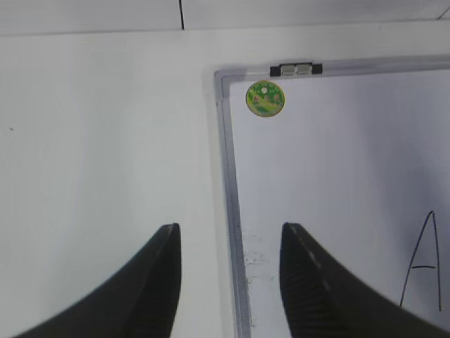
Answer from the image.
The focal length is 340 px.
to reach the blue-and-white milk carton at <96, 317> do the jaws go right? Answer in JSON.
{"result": null}
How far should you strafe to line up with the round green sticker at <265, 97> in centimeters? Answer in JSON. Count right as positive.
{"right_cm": 5.0}
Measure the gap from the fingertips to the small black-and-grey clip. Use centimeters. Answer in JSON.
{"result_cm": 41.1}
